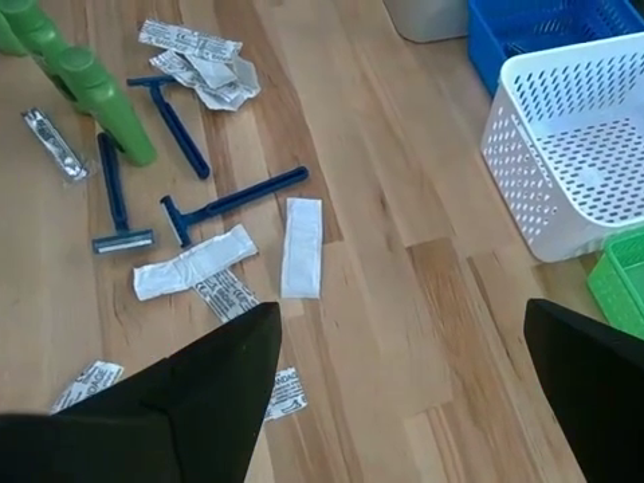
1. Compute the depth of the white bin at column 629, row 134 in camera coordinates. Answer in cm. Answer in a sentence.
The estimated depth of the white bin at column 629, row 134 from the camera is 38 centimeters.
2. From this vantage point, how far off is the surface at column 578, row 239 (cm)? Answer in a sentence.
The z-distance from the camera to the surface at column 578, row 239 is 28 centimeters.
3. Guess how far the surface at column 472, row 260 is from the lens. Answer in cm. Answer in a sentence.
The surface at column 472, row 260 lies at roughly 33 centimeters from the camera.
